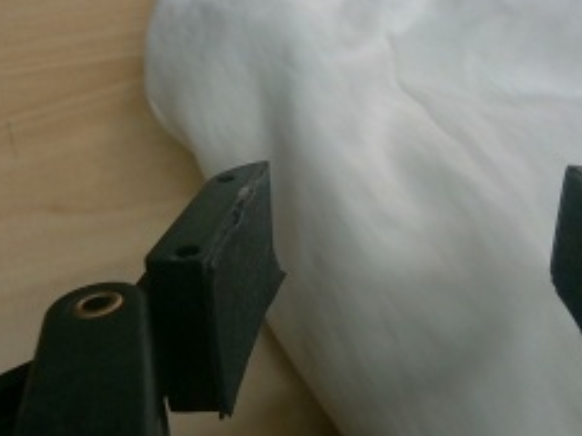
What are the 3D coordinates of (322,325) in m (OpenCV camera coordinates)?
(0.009, 0.028, 0.143)

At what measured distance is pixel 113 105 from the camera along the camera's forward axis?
18.9 centimetres

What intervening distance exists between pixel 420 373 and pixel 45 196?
0.399ft

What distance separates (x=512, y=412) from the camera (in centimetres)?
13.3

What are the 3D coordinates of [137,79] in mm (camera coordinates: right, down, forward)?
(-54, -50, 196)

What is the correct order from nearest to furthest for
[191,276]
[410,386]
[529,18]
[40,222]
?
[191,276] < [410,386] < [40,222] < [529,18]

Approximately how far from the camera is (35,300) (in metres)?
0.154

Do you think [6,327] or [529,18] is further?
[529,18]

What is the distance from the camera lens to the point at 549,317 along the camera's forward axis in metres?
0.137

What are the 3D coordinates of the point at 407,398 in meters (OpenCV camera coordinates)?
(0.030, 0.046, 0.134)

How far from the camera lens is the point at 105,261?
0.525 ft

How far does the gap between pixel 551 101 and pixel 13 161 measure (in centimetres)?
18.8

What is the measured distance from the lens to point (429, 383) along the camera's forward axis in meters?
0.135

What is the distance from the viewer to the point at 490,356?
13.7 centimetres

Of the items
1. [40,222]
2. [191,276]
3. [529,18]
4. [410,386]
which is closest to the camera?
[191,276]

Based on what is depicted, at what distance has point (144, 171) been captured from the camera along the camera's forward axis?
0.175 meters

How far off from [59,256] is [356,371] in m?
0.090

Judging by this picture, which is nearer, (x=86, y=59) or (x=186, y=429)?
(x=186, y=429)

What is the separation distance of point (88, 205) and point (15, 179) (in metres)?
0.025

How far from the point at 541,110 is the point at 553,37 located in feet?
0.135

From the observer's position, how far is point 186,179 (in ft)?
0.571

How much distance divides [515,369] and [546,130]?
9.1 cm

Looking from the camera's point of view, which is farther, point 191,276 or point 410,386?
point 410,386
